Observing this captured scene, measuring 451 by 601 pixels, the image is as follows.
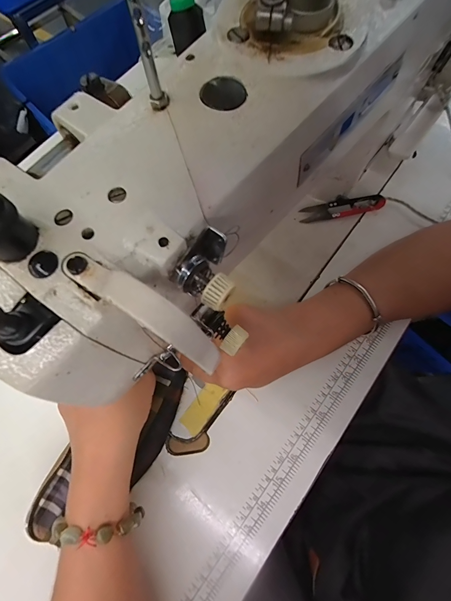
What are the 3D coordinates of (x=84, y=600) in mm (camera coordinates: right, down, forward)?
(-92, 196, 189)

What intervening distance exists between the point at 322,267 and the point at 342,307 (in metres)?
0.098

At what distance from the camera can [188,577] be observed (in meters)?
0.261

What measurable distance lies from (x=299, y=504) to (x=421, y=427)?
0.887 ft

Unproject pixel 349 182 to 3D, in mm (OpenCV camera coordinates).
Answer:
(146, -139, 339)

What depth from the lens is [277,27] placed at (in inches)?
5.27

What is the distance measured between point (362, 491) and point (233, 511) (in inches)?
8.35

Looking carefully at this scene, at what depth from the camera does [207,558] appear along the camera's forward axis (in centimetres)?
26.5

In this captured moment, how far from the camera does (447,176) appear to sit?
38.3 centimetres

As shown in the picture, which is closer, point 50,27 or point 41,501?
point 41,501

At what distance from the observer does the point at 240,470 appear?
288 millimetres

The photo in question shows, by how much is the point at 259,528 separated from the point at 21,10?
1.462m

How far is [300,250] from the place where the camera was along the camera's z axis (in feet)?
1.171

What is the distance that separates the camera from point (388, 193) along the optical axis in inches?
14.36

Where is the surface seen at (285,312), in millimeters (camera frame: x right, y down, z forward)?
(58, 11, 278)

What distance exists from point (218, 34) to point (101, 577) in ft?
1.101

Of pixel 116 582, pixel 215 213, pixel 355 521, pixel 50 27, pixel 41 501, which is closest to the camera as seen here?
pixel 215 213

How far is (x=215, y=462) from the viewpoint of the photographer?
29.1cm

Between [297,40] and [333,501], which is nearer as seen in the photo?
[297,40]

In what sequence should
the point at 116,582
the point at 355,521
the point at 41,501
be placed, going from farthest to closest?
the point at 355,521
the point at 41,501
the point at 116,582

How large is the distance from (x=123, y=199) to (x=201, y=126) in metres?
0.048

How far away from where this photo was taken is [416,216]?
0.362 metres

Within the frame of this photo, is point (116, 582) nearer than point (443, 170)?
Yes
